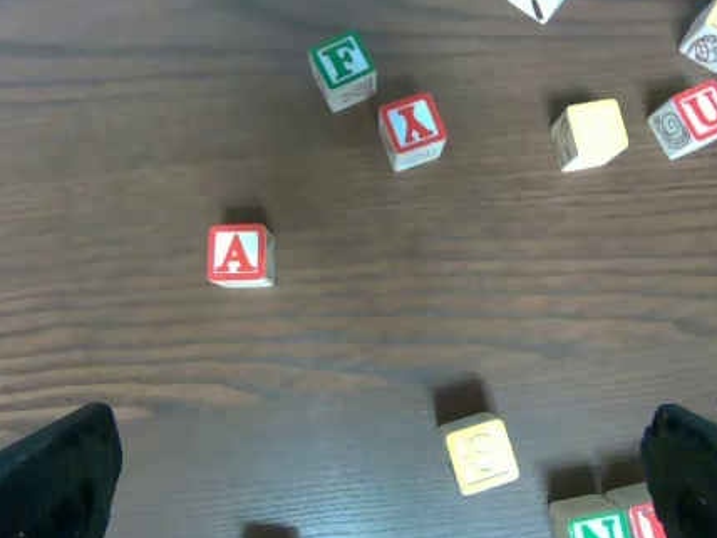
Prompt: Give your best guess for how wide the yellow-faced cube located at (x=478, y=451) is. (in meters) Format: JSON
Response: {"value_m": 0.032}

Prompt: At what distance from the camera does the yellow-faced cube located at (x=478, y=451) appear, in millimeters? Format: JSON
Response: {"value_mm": 269}

